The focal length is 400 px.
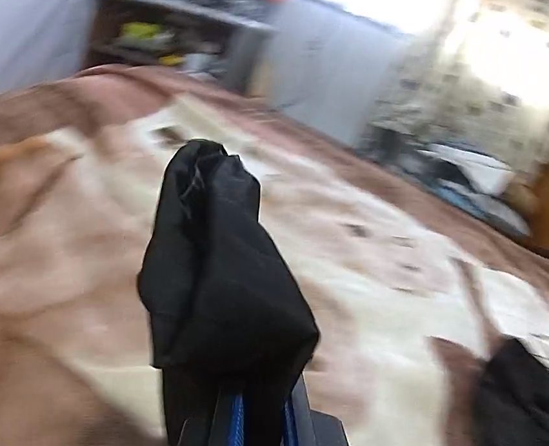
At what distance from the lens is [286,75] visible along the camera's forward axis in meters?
1.854

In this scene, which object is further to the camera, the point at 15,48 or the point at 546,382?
the point at 15,48

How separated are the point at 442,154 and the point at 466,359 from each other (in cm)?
133.3

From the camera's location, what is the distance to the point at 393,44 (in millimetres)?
1685

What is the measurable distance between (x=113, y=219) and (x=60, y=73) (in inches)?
56.03

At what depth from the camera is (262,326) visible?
90 mm

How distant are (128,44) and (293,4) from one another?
30.54 inches

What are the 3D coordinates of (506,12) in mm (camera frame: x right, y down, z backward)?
(1048, -1005, -1415)

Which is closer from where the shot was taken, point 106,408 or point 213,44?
point 106,408

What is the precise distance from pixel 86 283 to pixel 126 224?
4.78 inches

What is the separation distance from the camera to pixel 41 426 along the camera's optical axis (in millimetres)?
219

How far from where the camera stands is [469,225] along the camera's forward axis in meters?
1.013

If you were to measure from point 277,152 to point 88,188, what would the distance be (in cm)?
47.4

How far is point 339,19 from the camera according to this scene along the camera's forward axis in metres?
1.700

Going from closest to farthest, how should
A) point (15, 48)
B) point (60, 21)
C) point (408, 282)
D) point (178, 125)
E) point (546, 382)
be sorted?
point (546, 382), point (408, 282), point (178, 125), point (15, 48), point (60, 21)

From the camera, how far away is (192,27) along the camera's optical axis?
1.580 metres

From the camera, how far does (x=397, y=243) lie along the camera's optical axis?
2.435 feet

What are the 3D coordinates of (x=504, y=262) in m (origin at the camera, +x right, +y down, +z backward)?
(0.586, 0.083, -0.892)

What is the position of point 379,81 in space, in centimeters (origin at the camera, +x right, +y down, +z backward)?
(48.9, -67.8, -175.9)

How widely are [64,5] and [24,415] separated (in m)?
1.642

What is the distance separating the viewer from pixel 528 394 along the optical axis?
1.199 feet

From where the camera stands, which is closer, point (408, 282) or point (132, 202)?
point (132, 202)

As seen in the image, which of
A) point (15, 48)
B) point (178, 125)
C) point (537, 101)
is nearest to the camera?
point (178, 125)
